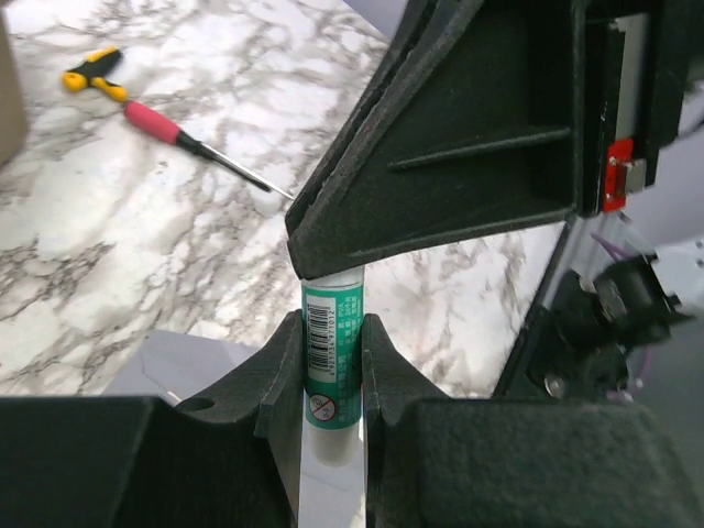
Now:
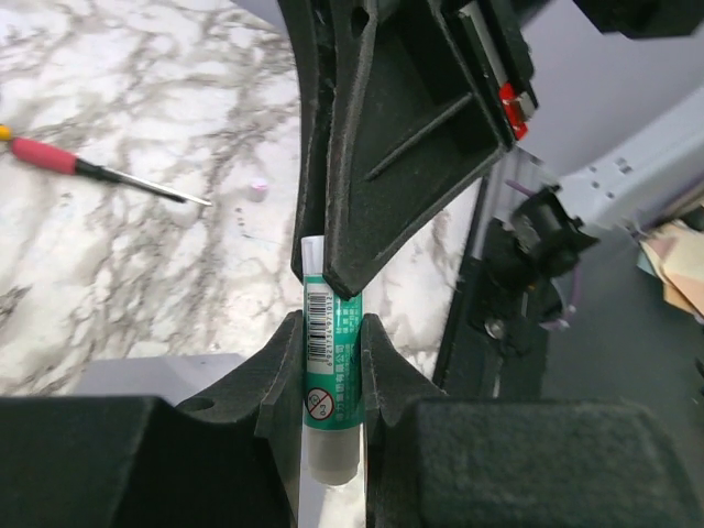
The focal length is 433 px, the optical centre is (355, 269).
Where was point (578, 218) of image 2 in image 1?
[674, 296]
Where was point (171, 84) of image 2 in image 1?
[277, 74]
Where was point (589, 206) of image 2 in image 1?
[690, 285]
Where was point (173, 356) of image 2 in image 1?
[231, 342]
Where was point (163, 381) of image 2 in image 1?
[216, 364]
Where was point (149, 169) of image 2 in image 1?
[242, 153]
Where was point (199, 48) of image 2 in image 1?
[310, 45]
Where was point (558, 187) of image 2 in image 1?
[654, 257]
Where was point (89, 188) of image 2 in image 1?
[185, 161]
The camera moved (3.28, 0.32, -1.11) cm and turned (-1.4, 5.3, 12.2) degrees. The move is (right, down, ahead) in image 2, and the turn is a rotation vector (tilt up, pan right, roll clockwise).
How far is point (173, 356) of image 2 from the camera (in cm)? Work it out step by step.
Same point in image 1: (231, 342)
Lens distortion: small
With the camera's turn undone = (231, 342) rotated by (1.4, -5.3, -12.2) degrees = (205, 363)
Disparity in x = 205 - 173 = 32 px
Pixels from centre = 205 - 355 = -150 px
Depth = (focal length * move right - pixels from centre * move ahead) / disparity = (433 * 3.28 - (-150) * (-1.11)) / 32 = (1420.24 - 166.5) / 32 = 1253.74 / 32 = 39.2 cm
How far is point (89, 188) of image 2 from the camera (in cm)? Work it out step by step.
Same point in image 1: (185, 161)
Lens distortion: small
With the camera's turn undone = (185, 161) rotated by (1.4, -5.3, -12.2) degrees = (115, 189)
Disparity in x = 115 - 89 = 26 px
Pixels from centre = 115 - 355 = -240 px
Depth = (focal length * move right - pixels from centre * move ahead) / disparity = (433 * 3.28 - (-240) * (-1.11)) / 26 = (1420.24 - 266.4) / 26 = 1153.84 / 26 = 44.4 cm
